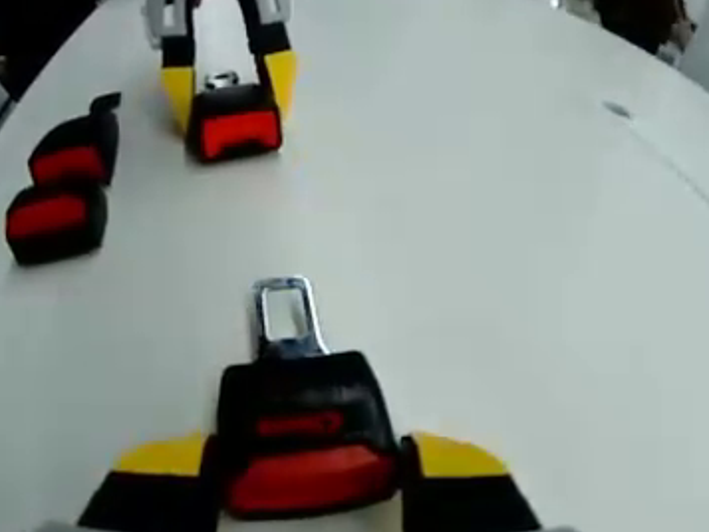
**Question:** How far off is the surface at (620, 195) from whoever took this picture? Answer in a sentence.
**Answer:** The camera depth at the surface at (620, 195) is 250 mm.

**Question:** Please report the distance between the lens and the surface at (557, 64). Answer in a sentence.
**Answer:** Relative to the camera, the surface at (557, 64) sits at a depth of 465 mm.

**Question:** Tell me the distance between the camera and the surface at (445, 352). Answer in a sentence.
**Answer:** The surface at (445, 352) lies at roughly 155 mm from the camera.

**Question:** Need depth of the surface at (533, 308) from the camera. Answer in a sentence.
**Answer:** The image puts the surface at (533, 308) at a depth of 174 mm.

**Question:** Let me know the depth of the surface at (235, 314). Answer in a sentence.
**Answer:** The surface at (235, 314) appears at a camera distance of 159 mm.

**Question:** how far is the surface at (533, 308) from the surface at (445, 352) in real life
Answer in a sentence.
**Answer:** Measured in 3D, the distance from the surface at (445, 352) to the surface at (533, 308) is 50 mm.

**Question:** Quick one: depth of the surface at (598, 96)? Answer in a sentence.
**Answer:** The camera is separated from the surface at (598, 96) by 400 mm.

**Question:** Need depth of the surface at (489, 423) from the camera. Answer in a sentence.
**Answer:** Looking through the camera, the surface at (489, 423) is about 136 mm away.

